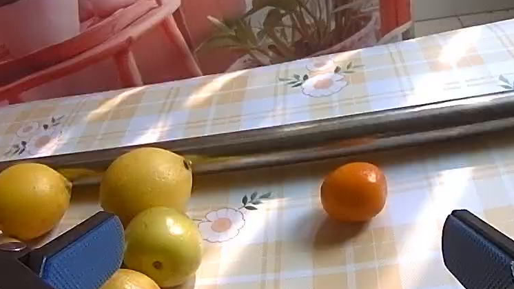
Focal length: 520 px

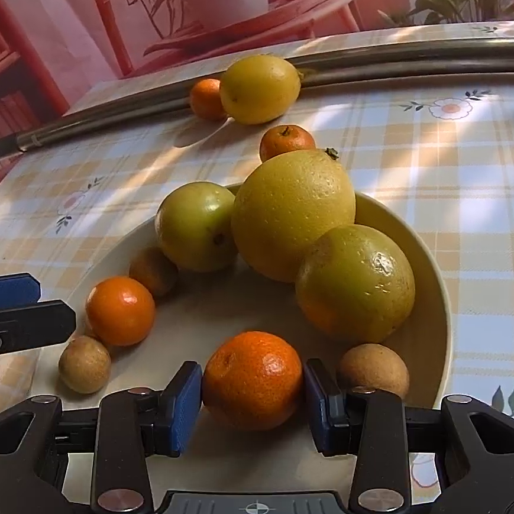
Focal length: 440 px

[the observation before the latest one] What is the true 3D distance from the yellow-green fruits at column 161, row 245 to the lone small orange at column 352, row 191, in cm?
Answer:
The direct distance between the yellow-green fruits at column 161, row 245 and the lone small orange at column 352, row 191 works out to 11.2 cm.
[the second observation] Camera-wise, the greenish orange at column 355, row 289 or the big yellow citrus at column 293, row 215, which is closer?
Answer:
Of the two, the greenish orange at column 355, row 289 and the big yellow citrus at column 293, row 215, the one nearest the camera is the greenish orange.
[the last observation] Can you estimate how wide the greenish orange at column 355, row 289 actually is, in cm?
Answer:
For the greenish orange at column 355, row 289, the width is 4.6 cm.
